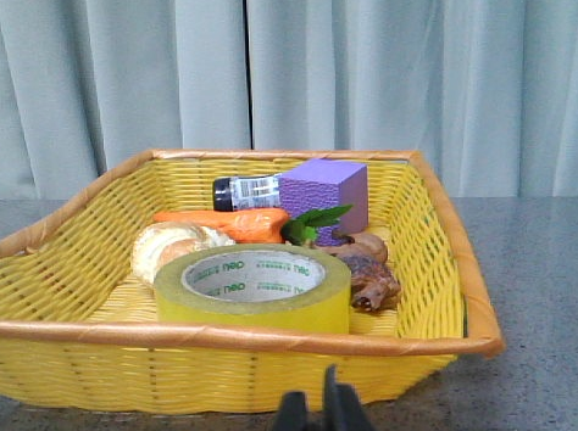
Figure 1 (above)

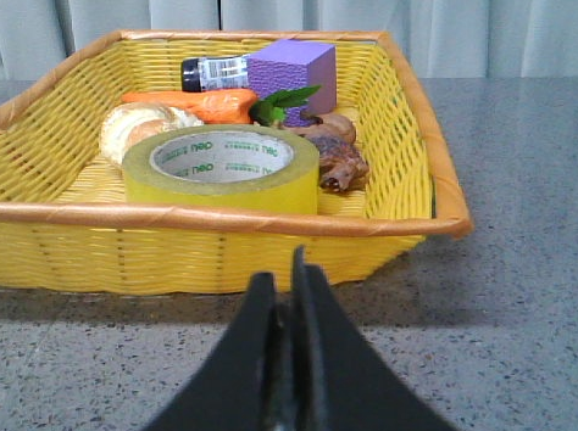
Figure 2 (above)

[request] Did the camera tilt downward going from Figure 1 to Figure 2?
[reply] yes
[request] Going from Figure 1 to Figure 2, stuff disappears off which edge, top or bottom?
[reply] top
